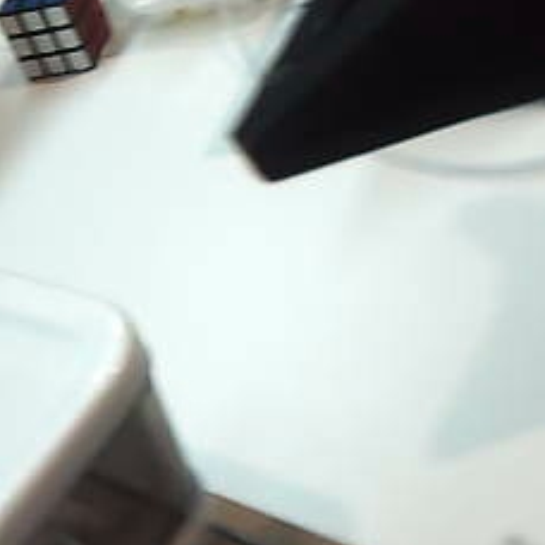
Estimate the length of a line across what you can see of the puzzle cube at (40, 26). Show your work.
Real size ≈ 7.6 cm
Opposite edges: (1, 26), (108, 26)
Apparent size = 108 − 1 = 107 px
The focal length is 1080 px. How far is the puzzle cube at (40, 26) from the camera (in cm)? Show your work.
Depth = focal length × real size ÷ apparent size = 1080 × 7.6 ÷ 107 = 76.7 cm
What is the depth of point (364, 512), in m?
0.449
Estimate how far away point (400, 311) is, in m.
0.525
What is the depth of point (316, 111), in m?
0.182
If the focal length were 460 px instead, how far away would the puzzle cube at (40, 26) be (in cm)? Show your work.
Depth = focal length × real size ÷ apparent size = 460 × 7.6 ÷ 107 = 32.7 cm
